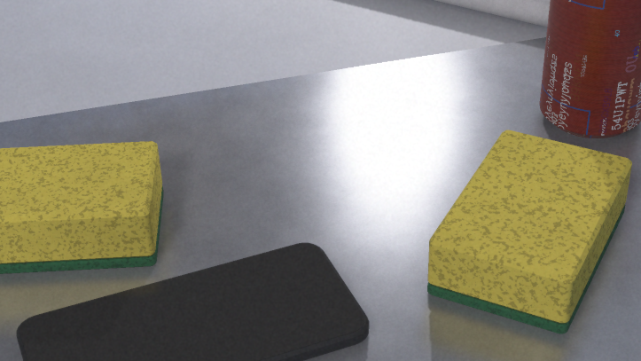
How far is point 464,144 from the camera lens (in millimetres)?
678

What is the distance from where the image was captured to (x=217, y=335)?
0.537 metres

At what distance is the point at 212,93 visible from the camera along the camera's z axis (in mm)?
732

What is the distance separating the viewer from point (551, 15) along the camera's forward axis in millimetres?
655

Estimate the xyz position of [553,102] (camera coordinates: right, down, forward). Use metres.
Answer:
(0.138, -0.046, 0.676)

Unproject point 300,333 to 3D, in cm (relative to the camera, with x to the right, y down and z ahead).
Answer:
(-1.0, 7.2, 53.7)

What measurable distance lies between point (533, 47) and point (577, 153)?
0.598ft

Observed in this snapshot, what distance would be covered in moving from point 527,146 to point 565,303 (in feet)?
0.362

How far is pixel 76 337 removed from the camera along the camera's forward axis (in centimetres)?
53.8

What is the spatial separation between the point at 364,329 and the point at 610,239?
14.8 cm

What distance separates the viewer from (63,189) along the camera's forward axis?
58.9cm

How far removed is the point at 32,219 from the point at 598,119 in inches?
12.78

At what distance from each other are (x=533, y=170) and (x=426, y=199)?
0.221 feet

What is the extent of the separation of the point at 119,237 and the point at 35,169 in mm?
65

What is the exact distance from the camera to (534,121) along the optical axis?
69.7 cm

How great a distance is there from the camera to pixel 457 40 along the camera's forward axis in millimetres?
785

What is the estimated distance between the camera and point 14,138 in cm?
69.5

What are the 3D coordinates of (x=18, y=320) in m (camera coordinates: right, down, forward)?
(-0.149, 0.069, 0.561)
